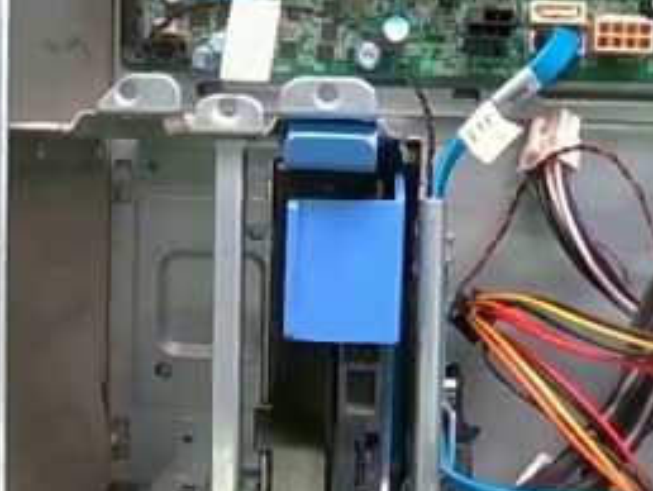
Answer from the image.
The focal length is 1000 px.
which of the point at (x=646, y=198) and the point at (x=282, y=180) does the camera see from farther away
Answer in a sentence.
Of the point at (x=646, y=198) and the point at (x=282, y=180), the one with the larger depth is the point at (x=646, y=198).
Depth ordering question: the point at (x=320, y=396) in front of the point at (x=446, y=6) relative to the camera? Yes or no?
yes
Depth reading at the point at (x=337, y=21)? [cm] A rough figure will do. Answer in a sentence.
The photo places the point at (x=337, y=21) at a depth of 31 cm.
